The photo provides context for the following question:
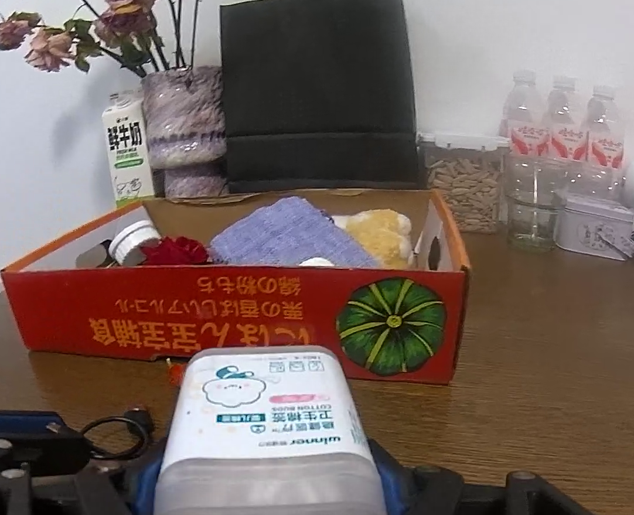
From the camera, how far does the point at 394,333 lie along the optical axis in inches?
9.09

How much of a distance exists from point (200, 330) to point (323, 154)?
0.364m

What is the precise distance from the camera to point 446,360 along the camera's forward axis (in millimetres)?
231

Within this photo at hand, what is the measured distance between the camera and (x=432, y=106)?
0.605 metres

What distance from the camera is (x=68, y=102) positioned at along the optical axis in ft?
2.482

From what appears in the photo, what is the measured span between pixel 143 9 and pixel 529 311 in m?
0.558

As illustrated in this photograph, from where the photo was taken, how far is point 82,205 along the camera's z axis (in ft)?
2.708

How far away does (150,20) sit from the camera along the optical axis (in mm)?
494

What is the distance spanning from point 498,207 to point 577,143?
0.165m

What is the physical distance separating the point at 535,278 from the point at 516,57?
13.97 inches

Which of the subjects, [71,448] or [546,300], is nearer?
[71,448]

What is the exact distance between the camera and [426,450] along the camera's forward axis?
0.622 ft

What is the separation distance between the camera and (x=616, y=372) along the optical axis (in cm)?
23.9

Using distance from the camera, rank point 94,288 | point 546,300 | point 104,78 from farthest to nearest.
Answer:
point 104,78
point 546,300
point 94,288

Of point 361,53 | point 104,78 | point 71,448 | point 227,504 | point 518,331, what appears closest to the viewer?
point 227,504

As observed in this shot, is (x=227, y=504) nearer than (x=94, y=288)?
Yes

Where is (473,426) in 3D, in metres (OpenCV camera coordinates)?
(0.083, 0.083, 0.204)

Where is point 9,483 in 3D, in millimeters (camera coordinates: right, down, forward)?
(-64, 44, 65)

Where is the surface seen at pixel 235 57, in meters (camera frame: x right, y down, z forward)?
(-0.102, -0.280, 0.548)

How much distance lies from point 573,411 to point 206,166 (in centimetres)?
55.8

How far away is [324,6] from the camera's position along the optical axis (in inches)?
19.69

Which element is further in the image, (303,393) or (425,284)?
(425,284)

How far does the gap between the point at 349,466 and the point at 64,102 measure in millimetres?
930
